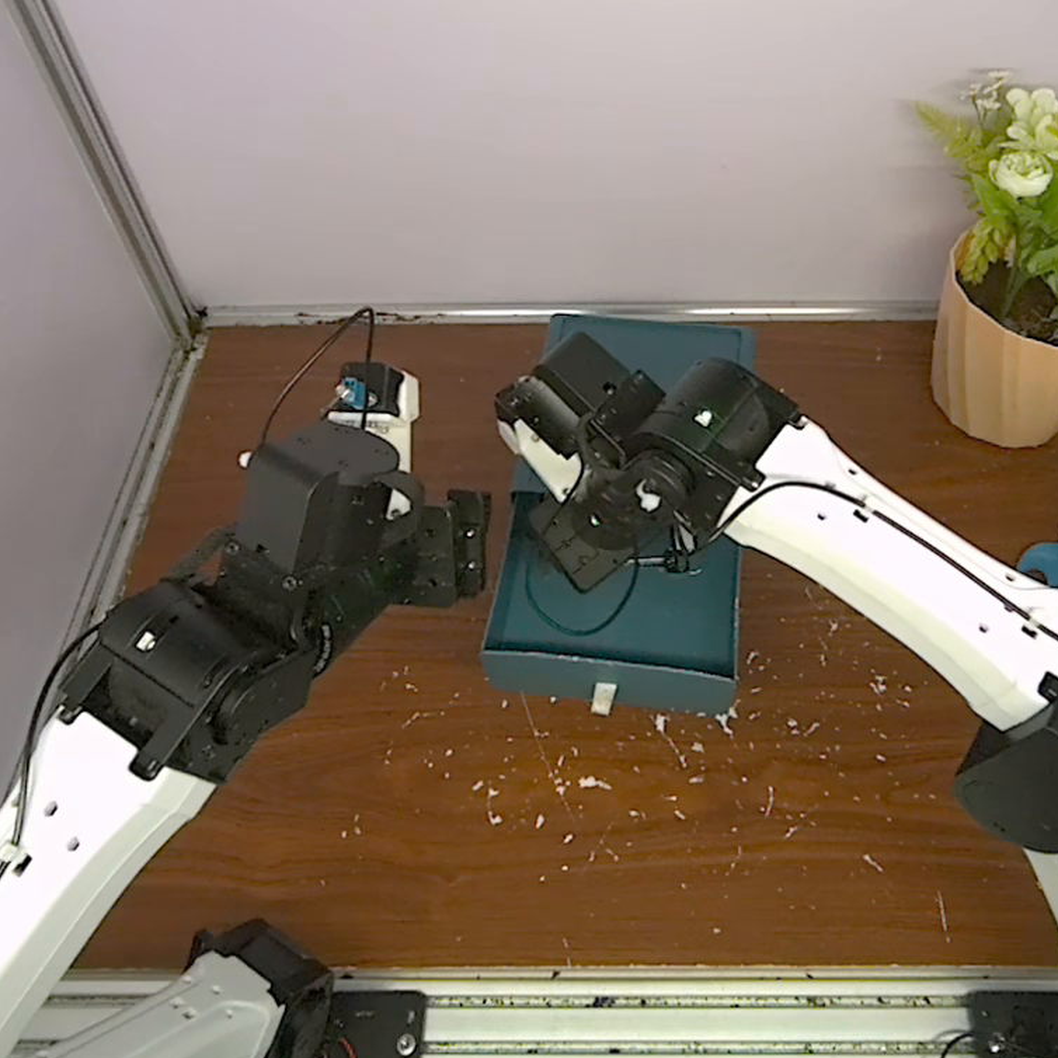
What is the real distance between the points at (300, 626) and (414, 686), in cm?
48.1
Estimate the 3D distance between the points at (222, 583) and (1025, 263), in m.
0.817
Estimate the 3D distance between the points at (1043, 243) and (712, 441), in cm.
60.5
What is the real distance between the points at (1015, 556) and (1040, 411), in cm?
15.0
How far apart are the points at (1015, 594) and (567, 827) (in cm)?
49.7
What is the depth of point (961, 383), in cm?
105.6
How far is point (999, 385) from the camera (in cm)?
102.0
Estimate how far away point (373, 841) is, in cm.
85.4
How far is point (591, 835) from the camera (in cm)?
85.2
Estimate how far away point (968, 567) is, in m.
0.508
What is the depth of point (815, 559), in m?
0.526
